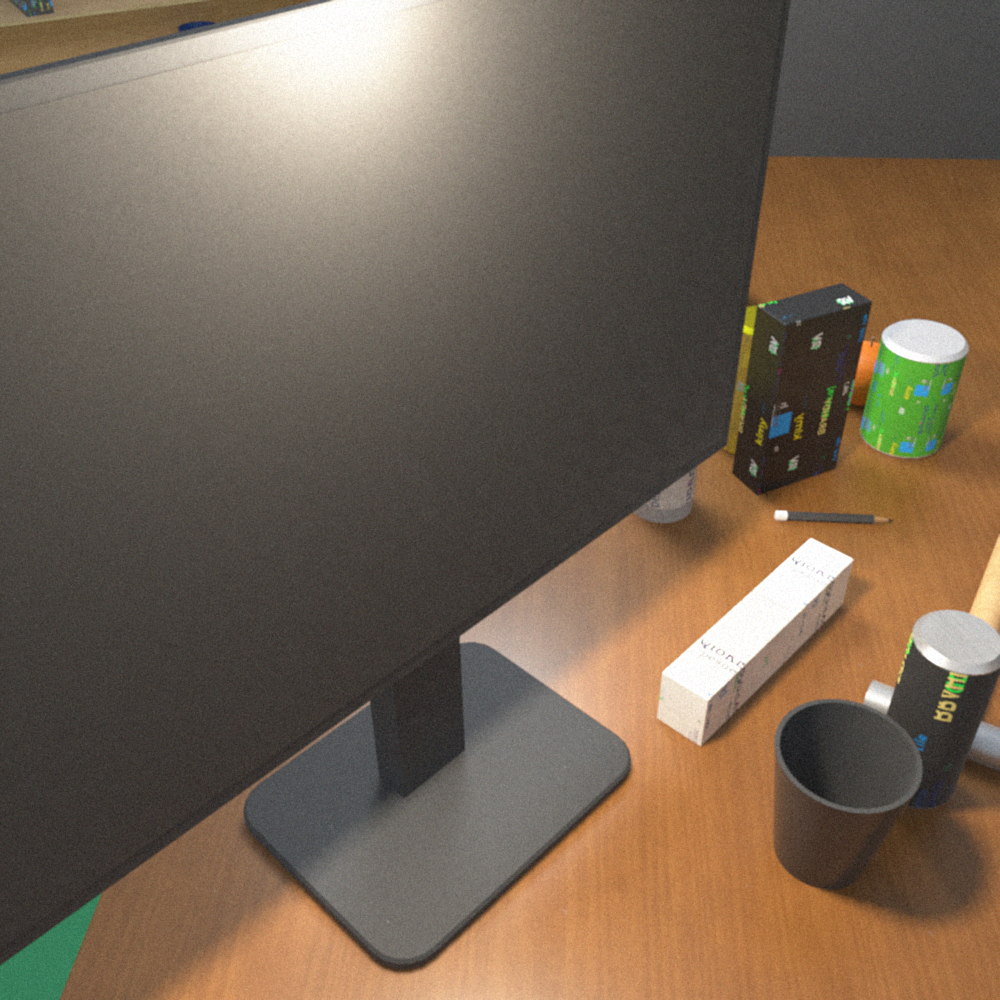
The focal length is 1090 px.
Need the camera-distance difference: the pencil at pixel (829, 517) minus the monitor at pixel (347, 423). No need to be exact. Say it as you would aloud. Forty-three centimetres.
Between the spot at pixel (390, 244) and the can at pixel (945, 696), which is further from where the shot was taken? The can at pixel (945, 696).
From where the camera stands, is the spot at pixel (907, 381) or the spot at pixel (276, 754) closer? The spot at pixel (276, 754).
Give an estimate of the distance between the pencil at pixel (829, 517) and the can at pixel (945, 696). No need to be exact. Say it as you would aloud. Thirty-one centimetres.
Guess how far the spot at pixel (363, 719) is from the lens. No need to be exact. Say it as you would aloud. Seventy-six centimetres.
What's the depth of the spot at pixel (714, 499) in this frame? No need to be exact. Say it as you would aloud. Ninety-seven centimetres.
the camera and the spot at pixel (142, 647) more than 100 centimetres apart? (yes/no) No.
